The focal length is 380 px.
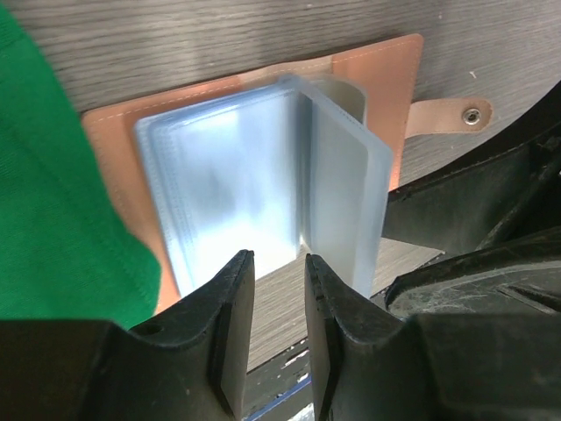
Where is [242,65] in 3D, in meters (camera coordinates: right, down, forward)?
(-0.015, -0.055, 0.145)

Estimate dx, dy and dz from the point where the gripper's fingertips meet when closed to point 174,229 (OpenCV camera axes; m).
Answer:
(-0.042, -0.011, 0.006)

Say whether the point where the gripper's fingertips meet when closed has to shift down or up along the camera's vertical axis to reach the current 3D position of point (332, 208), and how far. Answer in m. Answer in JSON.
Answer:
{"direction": "up", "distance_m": 0.020}

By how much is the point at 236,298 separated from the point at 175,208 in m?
0.067

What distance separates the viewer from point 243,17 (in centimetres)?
13.5

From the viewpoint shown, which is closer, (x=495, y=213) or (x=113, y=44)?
(x=113, y=44)

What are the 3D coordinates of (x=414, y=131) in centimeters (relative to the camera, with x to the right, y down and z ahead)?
(8.1, -4.8, 22.9)

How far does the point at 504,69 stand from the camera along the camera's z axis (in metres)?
0.259

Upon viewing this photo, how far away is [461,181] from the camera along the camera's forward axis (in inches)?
6.22

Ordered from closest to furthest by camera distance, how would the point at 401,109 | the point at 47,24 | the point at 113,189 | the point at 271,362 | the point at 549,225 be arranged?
the point at 47,24 < the point at 113,189 < the point at 549,225 < the point at 401,109 < the point at 271,362

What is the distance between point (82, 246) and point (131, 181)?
29 mm

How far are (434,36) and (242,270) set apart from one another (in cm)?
16.6

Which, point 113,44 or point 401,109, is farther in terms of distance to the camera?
point 401,109

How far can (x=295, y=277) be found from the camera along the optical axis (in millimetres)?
239

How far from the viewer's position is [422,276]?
12.2cm

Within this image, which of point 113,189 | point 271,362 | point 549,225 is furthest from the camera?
point 271,362

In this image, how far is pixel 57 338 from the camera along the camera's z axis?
0.033 meters

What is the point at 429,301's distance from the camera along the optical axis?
12.3 cm

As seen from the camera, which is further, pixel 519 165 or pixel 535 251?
pixel 519 165

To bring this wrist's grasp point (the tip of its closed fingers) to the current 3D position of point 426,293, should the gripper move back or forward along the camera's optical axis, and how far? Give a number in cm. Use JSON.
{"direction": "back", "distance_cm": 2.8}

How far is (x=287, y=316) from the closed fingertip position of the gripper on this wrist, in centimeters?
12.0

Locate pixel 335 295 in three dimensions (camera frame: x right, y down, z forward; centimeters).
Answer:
(1.4, 2.2, 9.6)

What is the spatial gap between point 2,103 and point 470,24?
226 millimetres

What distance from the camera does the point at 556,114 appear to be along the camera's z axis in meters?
0.150

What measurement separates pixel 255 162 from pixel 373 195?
0.056 meters

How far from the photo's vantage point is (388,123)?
20.9 cm

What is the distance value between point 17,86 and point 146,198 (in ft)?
0.183
